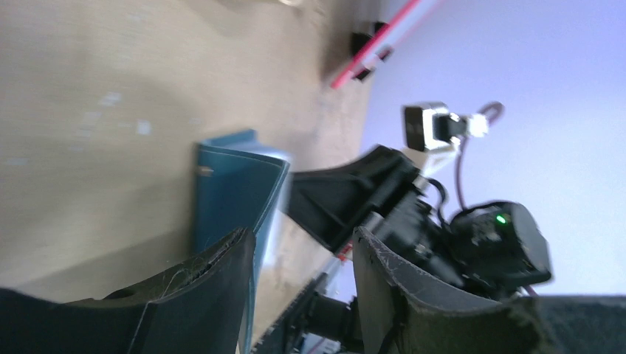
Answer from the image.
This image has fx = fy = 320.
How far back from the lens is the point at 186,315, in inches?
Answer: It's about 2.8 in away.
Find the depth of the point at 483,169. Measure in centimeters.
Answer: Around 69.6 cm.
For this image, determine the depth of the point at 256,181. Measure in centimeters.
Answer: It's 18.6 cm away.
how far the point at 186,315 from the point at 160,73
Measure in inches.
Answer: Around 5.0 in, point to point.
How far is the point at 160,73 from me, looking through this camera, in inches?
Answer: Its depth is about 6.1 in.
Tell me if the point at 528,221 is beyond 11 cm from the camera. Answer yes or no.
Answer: Yes
